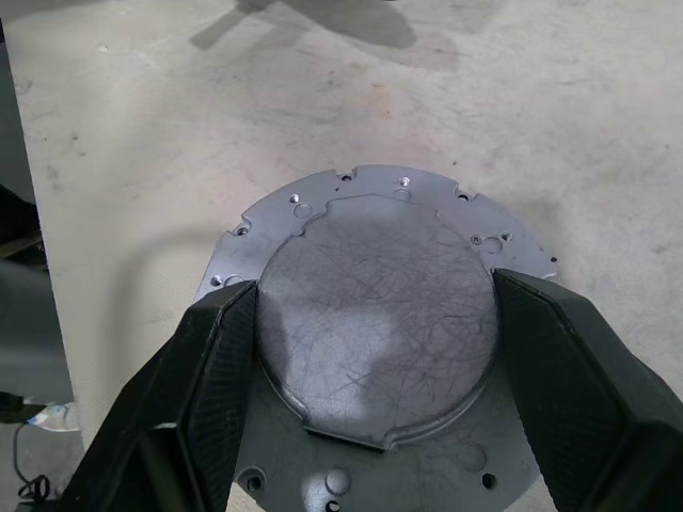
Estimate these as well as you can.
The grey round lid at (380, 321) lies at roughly 10cm from the camera.
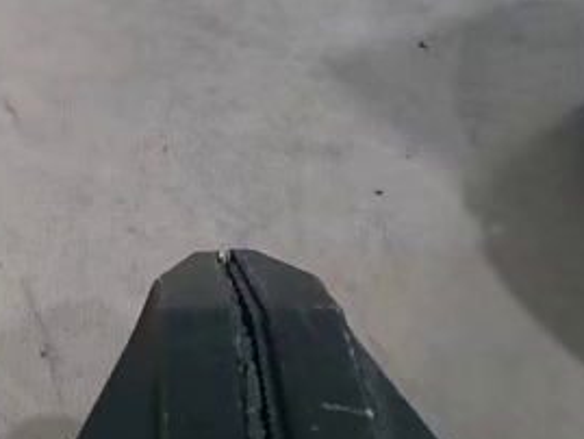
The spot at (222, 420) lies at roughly 7cm from the camera.
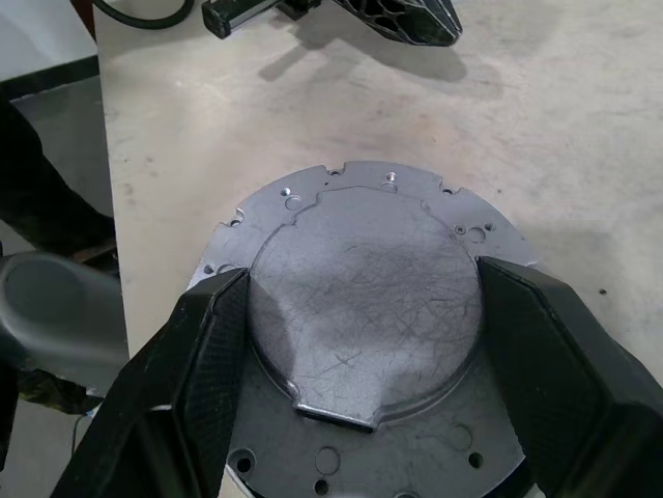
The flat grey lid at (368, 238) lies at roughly 10cm from the camera.
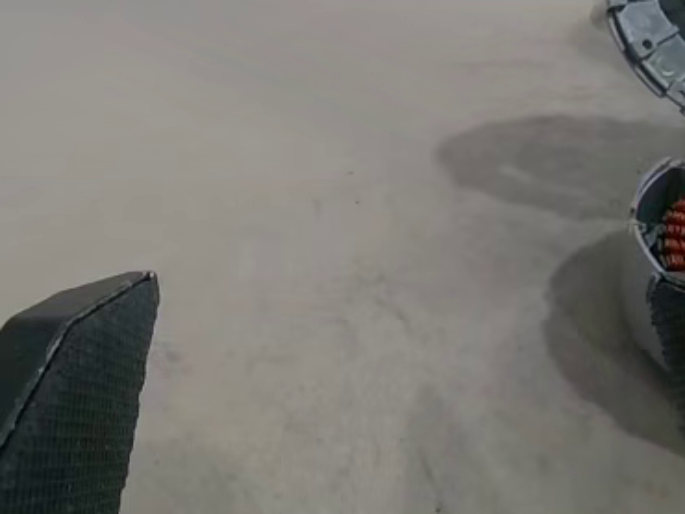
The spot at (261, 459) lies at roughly 16cm from the camera.
